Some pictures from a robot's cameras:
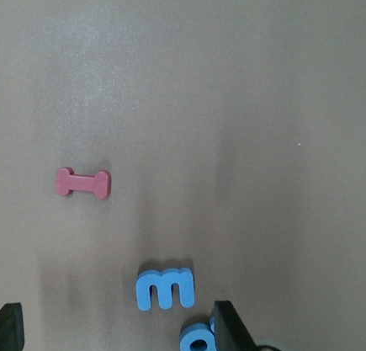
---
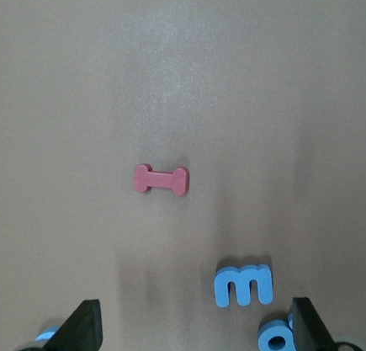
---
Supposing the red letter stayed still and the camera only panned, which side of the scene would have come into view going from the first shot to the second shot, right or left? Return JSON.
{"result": "left"}
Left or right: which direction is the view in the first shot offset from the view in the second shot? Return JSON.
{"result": "right"}
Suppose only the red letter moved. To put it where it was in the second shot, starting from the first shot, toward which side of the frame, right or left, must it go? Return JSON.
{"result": "right"}
